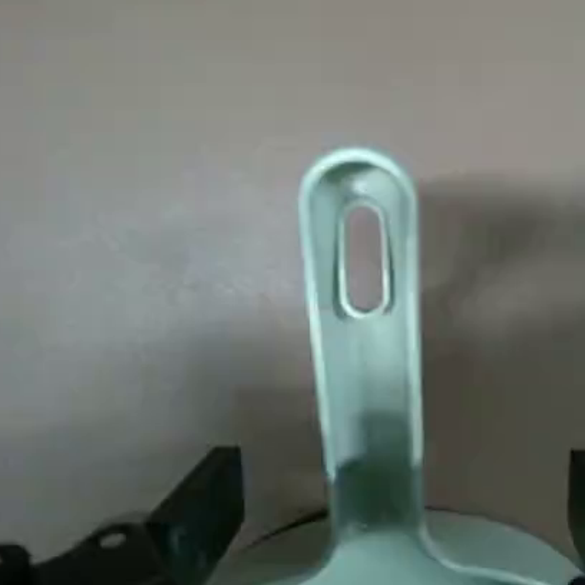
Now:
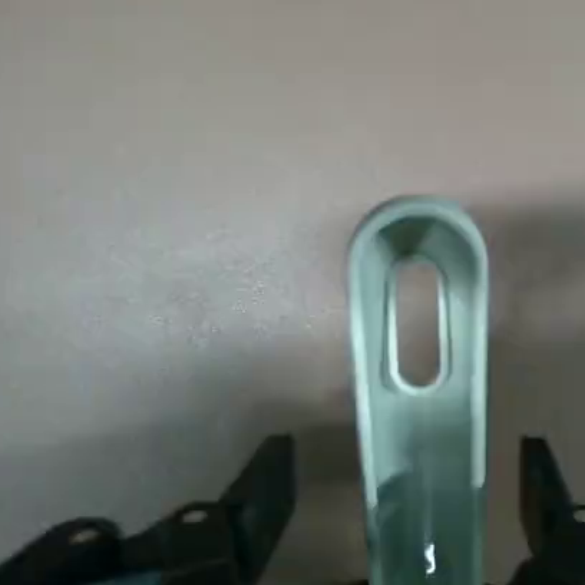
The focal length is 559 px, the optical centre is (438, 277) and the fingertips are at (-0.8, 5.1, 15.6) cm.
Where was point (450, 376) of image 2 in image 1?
[393, 305]
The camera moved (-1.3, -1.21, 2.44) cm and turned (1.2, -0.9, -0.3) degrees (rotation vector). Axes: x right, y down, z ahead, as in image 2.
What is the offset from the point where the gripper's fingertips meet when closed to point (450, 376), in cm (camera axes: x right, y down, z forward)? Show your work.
In image 1: (393, 305)
Lens distortion: small
With the camera's turn undone = (393, 305) rotated by (-1.2, 0.9, 0.3) degrees = (402, 316)
Parallax in y = 316 − 376 = -60 px
Pixels from centre = 316 − 277 = 39 px
Depth = (focal length × move down − pixels from centre × move ahead) / parallax = (559 × (-1.21) − 39 × 2.44) / (-60) = (-676.39 − 95.16) / (-60) = -771.55 / (-60) = 12.9 cm
Right of the camera = (x − centre x) × depth / focal length = (450 − 438) × 12.9 / 559 = 0.3 cm
Down from the camera = (y − centre y) × depth / focal length = (376 − 277) × 12.9 / 559 = 2.3 cm
From the fingertips = (right, down, depth) − fingertips = (0.3, 2.3, 12.9) − (-0.8, 5.1, 15.6) = (1.1, -2.8, -2.7) cm
Between the fingers? no
